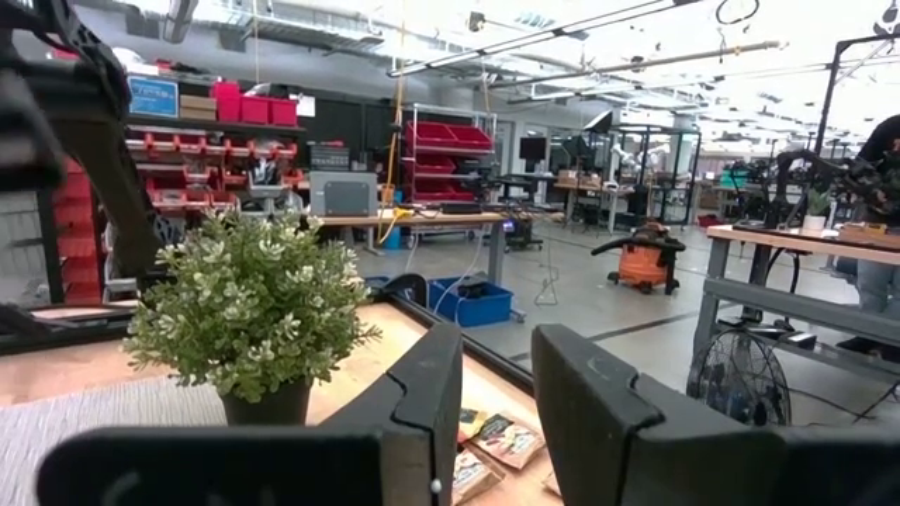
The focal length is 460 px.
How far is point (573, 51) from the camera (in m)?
5.251
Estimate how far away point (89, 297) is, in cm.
209.4
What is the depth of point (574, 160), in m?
5.393
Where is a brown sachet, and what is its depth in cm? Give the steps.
Pixel: (508, 440)
Edge pixels: (482, 427), (534, 455)
Apparent size = √((534 − 482)² + (455 − 427)²) = 59 px
Physical size ≈ 5.9 cm
Depth = focal length × physical size / apparent size = 460 × 5.9 / 59 = 46.0 cm
